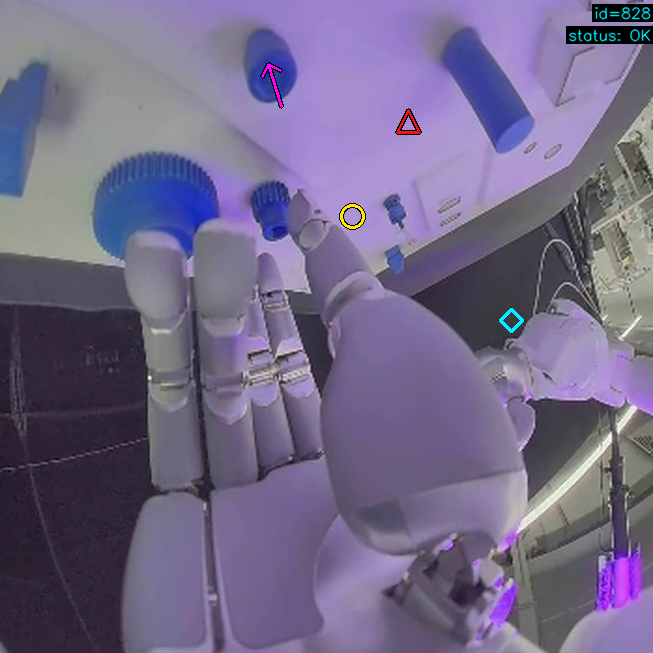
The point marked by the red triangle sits 10 cm from the camera.
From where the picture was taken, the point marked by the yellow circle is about 19 cm away.
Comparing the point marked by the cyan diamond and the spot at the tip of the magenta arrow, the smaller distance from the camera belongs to the spot at the tip of the magenta arrow.
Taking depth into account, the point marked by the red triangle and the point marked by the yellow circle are 9 cm apart.
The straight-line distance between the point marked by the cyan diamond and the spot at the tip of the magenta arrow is 79 cm.
